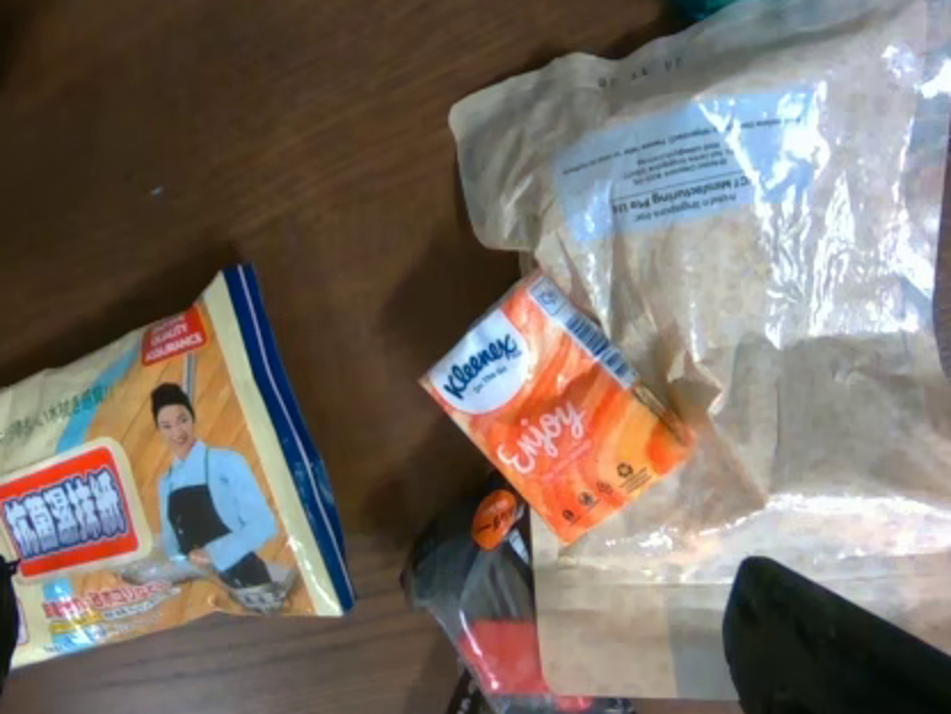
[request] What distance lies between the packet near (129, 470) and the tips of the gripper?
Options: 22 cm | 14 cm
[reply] 22 cm
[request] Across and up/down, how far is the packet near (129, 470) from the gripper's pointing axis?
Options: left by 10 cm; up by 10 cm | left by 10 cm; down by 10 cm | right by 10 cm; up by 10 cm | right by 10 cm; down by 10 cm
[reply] left by 10 cm; down by 10 cm
